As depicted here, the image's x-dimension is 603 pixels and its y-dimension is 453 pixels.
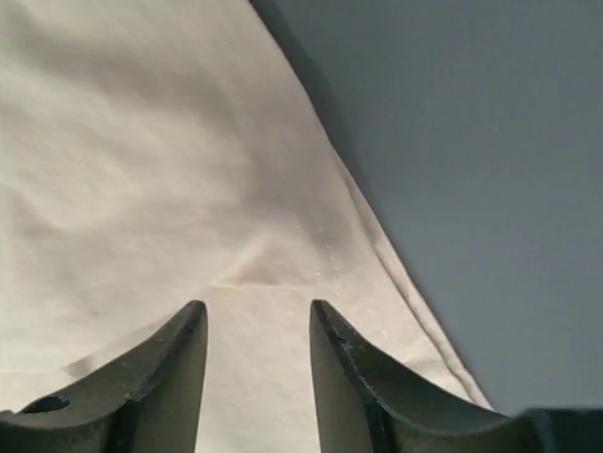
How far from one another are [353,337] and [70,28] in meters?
0.123

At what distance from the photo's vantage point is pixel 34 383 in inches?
10.02

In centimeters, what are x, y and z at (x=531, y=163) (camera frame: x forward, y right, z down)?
(15.7, 7.2, -1.9)

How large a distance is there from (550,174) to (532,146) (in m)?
0.012

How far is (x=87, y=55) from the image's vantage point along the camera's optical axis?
0.149 metres

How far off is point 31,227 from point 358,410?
0.167m

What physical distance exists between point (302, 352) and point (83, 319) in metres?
0.100

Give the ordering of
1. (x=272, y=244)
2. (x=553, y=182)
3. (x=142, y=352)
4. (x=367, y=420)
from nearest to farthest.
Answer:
(x=367, y=420) → (x=142, y=352) → (x=553, y=182) → (x=272, y=244)

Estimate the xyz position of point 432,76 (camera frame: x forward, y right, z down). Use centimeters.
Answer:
(14.8, 3.8, -4.4)

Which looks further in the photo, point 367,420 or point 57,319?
point 57,319

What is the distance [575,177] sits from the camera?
0.516ft

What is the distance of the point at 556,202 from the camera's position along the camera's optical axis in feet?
0.532

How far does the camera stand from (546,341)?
7.50 inches

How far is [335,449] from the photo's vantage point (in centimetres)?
9.9

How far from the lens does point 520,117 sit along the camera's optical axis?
5.93 inches

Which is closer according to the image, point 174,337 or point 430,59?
point 174,337

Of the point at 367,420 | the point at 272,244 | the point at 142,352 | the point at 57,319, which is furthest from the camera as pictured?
the point at 57,319

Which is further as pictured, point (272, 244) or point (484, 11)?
point (272, 244)

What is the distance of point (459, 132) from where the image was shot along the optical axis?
0.155 metres

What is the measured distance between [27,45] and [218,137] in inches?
2.49

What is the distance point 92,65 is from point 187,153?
0.040 meters

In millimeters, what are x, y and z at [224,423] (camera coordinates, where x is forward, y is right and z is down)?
(246, -40, 102)

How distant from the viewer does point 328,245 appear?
180 millimetres
